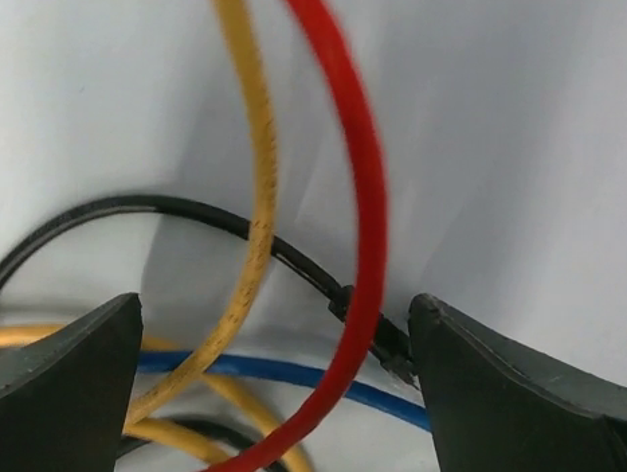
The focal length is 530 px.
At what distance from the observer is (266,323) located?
6.02 inches

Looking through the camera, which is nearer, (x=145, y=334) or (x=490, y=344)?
(x=490, y=344)

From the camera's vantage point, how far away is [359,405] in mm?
160

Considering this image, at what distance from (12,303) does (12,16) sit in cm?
8.2

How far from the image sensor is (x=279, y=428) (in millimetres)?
144

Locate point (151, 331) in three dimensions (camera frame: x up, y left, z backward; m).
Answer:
(-0.029, 0.049, -0.155)

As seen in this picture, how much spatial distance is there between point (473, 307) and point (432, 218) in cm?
2.8

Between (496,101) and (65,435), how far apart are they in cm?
12.4

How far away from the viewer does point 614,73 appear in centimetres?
13.4

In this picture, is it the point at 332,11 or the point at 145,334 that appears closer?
the point at 332,11

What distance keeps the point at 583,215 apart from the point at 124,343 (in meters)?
0.124

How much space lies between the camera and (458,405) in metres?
0.110

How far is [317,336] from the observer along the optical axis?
15.4 cm

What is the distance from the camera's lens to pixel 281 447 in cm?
14.4

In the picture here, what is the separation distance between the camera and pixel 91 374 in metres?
0.106

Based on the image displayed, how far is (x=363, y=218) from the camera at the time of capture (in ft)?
0.406

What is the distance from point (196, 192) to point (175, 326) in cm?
4.1

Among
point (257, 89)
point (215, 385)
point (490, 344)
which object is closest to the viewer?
point (490, 344)

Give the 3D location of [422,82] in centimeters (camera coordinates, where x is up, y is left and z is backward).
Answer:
(3.9, -2.7, -13.5)

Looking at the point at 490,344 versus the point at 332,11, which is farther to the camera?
the point at 332,11

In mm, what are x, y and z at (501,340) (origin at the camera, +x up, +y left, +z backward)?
(-21, -37, -106)

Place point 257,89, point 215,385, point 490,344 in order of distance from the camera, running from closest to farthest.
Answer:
point 490,344 → point 257,89 → point 215,385

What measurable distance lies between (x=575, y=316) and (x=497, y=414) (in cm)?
7.3
